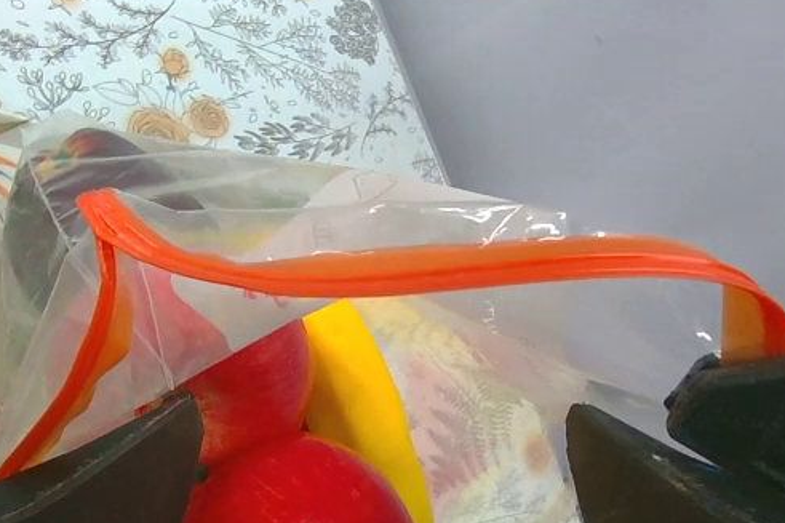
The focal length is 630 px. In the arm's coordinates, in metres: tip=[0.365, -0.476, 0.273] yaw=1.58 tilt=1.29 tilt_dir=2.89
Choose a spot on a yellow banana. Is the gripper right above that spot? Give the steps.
Yellow banana: pixel (355, 411)
Going straight down, the gripper lands at: (68, 479)
Gap right in the picture: about 0.039 m
Gap up in the picture: about 0.016 m
Picture right, in the arm's axes = (cos(yaw), sin(yaw)) = (cos(1.58), sin(1.58)) = (-0.009, 1.000)
Picture up, in the arm's axes = (-sin(yaw), cos(yaw)) = (-1.000, -0.009)
Move = gap right * picture right + gap up * picture up = 0.039 * (-0.009, 1.000) + 0.016 * (-1.000, -0.009) = (-0.016, 0.039) m
Target = tip + move = (0.365, -0.476) + (-0.016, 0.039) = (0.349, -0.437) m
Length of the move = sqrt((-0.016)^2 + 0.039^2) = 0.042 m
Lined up (within 0.02 m)? 0.042 >= 0.02, so no
